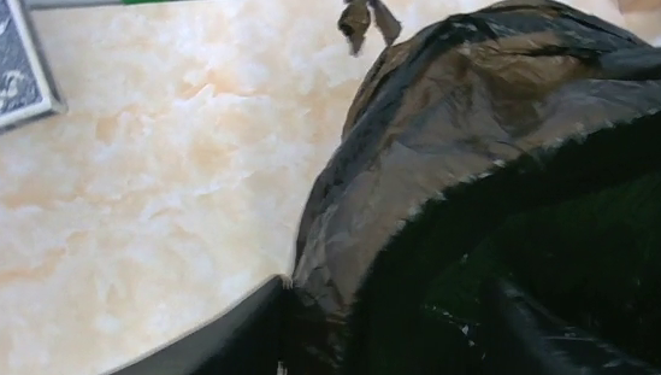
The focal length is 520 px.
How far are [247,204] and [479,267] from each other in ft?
0.842

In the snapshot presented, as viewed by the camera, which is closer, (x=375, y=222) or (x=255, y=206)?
(x=375, y=222)

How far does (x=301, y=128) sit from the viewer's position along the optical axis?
0.384m

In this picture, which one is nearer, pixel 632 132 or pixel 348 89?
pixel 632 132

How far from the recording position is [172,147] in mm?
383

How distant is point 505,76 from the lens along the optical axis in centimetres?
14.2

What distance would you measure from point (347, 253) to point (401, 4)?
322 millimetres

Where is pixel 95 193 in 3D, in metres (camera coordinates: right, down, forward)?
(-0.161, 0.005, 0.378)

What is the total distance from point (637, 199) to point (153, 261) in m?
0.315

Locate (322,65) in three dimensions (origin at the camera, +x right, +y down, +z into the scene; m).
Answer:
(-0.005, -0.089, 0.391)

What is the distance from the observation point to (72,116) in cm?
38.7

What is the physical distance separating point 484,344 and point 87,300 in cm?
31.5

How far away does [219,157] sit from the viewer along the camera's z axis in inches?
15.02

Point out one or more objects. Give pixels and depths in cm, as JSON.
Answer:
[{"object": "black bag", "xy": [612, 234], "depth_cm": 14.4}]

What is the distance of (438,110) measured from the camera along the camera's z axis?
141 mm

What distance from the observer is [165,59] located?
39.3 centimetres

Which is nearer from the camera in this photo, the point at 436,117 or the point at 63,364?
the point at 436,117

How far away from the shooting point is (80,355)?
1.187ft
